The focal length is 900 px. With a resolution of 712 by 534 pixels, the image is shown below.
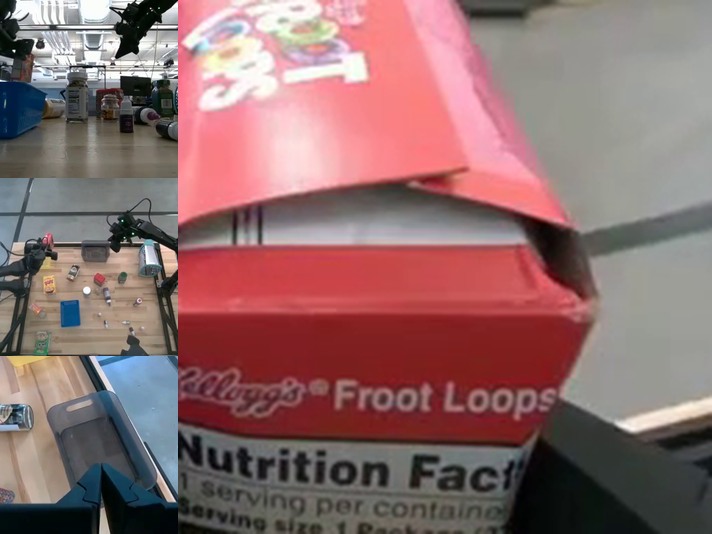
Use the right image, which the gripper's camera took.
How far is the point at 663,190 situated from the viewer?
80.58 inches

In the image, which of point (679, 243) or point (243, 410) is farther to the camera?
point (679, 243)

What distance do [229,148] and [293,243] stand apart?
0.011 m

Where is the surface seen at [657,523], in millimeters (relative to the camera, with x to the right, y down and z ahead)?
(15, 19, 73)

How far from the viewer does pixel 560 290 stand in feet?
0.247

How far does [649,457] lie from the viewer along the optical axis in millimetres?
86

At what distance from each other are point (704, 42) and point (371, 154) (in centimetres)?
265.8

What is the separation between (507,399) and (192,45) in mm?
48

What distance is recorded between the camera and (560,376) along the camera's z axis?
7.8 centimetres

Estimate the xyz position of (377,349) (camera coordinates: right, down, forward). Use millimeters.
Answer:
(-6, 7, 73)

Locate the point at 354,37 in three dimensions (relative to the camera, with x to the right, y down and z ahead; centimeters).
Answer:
(-0.9, -2.3, 8.8)

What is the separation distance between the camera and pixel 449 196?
80mm

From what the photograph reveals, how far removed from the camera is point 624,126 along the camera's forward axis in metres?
2.258

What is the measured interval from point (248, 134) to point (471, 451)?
0.034 metres

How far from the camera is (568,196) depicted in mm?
2037

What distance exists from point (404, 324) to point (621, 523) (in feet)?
0.076

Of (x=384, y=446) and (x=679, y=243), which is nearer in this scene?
(x=384, y=446)

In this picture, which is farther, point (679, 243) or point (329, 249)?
point (679, 243)

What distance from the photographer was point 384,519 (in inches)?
3.35

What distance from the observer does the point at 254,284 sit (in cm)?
7.1
